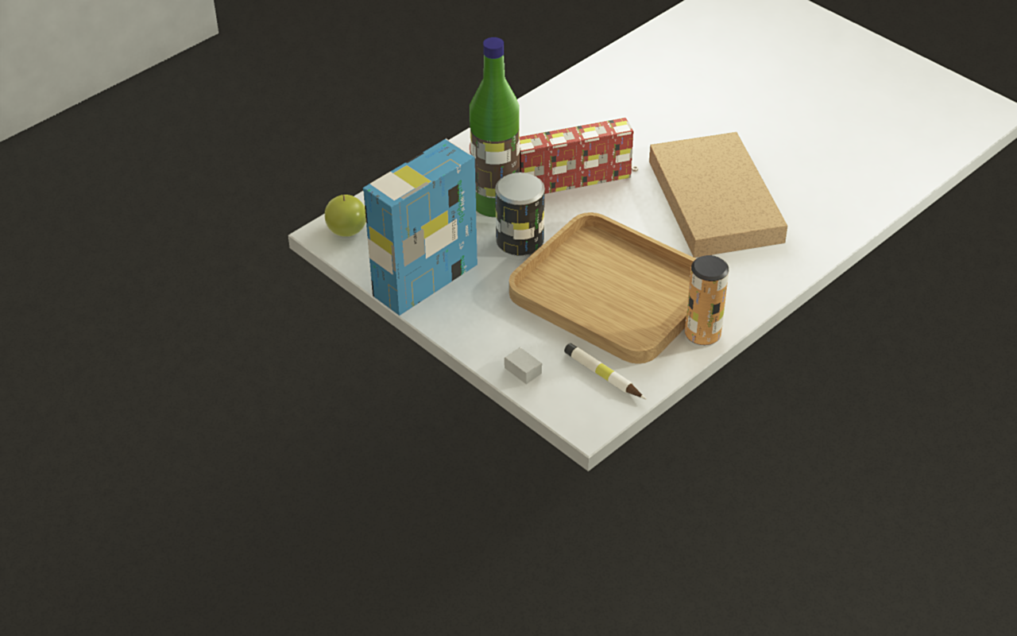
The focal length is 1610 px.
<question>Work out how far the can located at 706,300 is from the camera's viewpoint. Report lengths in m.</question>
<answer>2.26 m</answer>
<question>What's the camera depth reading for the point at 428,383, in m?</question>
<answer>3.17 m</answer>
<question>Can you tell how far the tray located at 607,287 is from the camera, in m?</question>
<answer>2.41 m</answer>
